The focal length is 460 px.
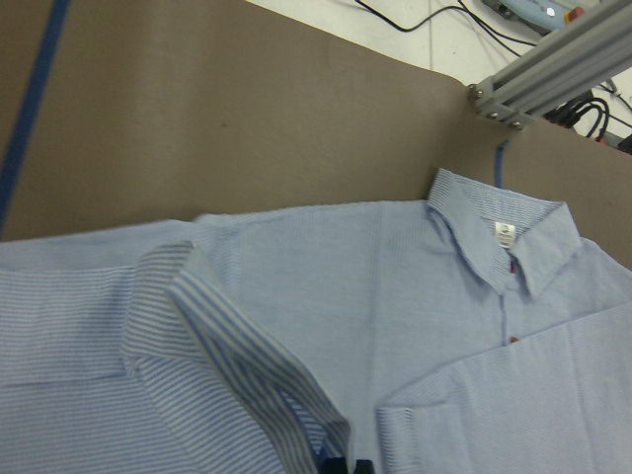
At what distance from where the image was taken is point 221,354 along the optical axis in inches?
7.27

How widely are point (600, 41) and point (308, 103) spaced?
23.6 cm

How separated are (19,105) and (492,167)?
1.305 ft

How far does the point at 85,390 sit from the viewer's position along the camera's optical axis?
254 millimetres

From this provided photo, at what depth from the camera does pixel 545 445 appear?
38.9cm

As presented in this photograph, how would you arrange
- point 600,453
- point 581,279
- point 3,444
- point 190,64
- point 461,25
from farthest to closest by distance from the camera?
1. point 461,25
2. point 581,279
3. point 600,453
4. point 190,64
5. point 3,444

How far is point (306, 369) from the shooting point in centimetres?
18.1

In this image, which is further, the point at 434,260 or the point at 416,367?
the point at 434,260

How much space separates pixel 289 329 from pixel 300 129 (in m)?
0.16

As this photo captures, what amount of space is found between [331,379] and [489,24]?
615 mm

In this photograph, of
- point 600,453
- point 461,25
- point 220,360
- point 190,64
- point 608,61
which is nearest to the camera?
point 220,360

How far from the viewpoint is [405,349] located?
13.98 inches

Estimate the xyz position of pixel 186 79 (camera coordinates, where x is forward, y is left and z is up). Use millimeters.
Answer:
(329, 94, 115)

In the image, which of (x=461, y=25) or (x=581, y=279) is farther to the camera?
(x=461, y=25)

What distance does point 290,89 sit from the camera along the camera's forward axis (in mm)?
369

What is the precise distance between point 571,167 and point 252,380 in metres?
0.48

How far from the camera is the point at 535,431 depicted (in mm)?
389

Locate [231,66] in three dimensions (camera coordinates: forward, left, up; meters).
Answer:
(0.349, 0.065, 0.132)

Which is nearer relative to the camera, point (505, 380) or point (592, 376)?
point (505, 380)

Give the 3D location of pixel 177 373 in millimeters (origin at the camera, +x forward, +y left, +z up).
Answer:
(249, 75, -73)

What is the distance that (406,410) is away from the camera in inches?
13.28

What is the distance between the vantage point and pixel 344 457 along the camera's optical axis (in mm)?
169

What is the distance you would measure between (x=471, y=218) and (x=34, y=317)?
33.9cm
